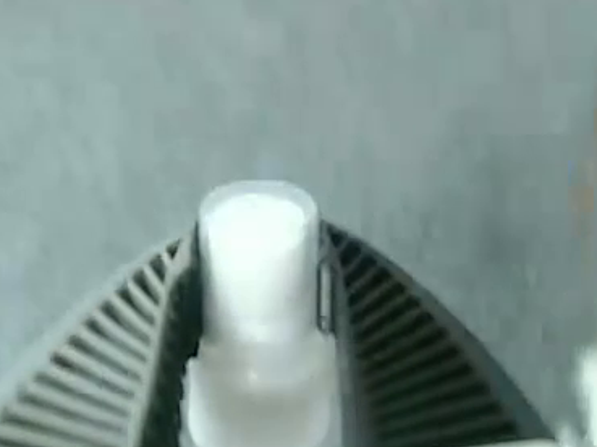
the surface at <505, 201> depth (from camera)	33.9 cm
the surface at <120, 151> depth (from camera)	36.1 cm
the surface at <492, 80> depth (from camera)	36.9 cm
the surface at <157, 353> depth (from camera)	9.7 cm
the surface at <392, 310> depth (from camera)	10.6 cm
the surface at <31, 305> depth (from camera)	33.0 cm
